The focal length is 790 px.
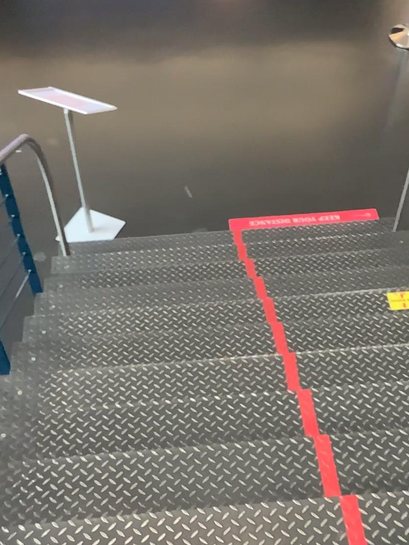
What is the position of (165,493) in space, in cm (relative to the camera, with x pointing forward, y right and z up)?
(229, -12, -65)

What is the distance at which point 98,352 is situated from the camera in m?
3.32

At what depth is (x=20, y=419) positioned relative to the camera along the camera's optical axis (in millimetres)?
2759

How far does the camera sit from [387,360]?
120 inches

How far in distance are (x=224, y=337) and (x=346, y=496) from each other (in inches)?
52.0

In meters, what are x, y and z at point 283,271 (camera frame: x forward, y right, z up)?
(4.21, 0.42, 0.01)

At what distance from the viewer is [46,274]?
4456 millimetres

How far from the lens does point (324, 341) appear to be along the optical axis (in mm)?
3246

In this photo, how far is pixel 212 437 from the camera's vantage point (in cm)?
257

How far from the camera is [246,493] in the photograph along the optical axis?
7.42 feet

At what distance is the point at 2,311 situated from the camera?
3955 millimetres

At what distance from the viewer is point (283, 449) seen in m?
2.47

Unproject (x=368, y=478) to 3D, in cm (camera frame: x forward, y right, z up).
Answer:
(227, 48, -60)
